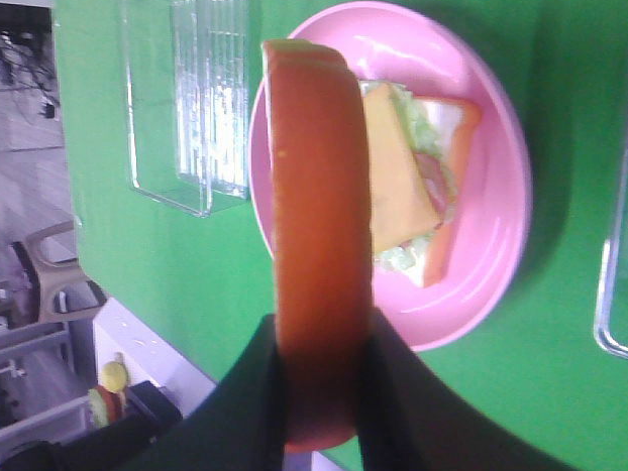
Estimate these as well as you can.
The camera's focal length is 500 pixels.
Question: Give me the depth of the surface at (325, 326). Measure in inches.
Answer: 4

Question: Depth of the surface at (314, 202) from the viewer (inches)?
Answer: 4

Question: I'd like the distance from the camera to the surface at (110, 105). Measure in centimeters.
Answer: 60

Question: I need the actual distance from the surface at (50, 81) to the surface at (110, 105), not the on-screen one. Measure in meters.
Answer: 2.56

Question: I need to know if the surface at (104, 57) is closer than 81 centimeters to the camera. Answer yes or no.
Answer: yes

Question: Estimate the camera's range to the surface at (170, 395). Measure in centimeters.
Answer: 118

